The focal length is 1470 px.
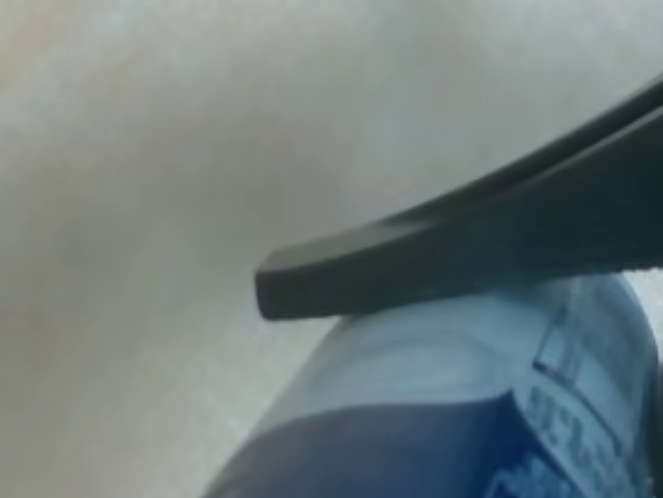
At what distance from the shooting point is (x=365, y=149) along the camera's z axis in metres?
0.440

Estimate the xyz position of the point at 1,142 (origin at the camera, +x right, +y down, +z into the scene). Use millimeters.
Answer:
(-80, -26, 371)

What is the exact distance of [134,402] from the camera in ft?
1.259

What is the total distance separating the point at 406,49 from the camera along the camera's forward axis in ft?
1.490

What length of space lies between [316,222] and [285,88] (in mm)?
39

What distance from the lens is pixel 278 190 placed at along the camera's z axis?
0.419m

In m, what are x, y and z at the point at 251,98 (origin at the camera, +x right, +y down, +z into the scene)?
(-0.022, -0.042, 0.417)

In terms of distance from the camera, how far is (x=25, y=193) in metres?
0.373

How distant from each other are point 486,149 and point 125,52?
0.130m

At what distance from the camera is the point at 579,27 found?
504 mm

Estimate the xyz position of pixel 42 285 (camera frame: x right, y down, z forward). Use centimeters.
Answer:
(-7.1, 0.9, 37.2)

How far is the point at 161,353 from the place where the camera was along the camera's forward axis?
390mm

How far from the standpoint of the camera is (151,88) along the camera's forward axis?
1.307ft

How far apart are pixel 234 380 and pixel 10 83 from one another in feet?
0.317

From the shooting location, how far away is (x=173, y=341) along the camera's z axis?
393 mm
